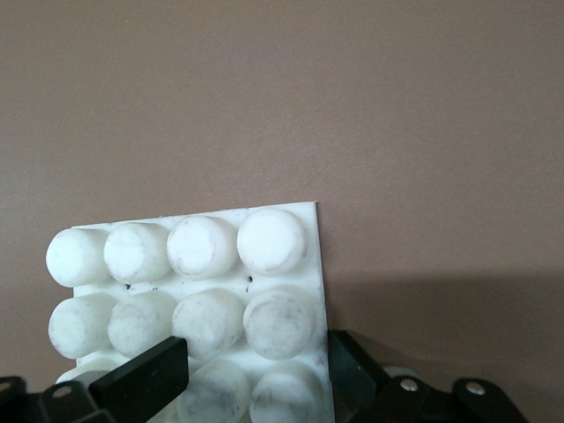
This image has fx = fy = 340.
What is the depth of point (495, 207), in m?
0.131
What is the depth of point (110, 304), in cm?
15.7
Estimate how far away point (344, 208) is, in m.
0.146
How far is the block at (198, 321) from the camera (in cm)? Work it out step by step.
Physical size ≈ 12.0 cm
Edge pixels: (49, 333), (325, 311)
Size in pixels = √((325 - 49)² + (333 - 311)²) = 277 px
Depth = focal length · physical size / size in pixels = 340 · 12.0 / 277 = 14.7 cm
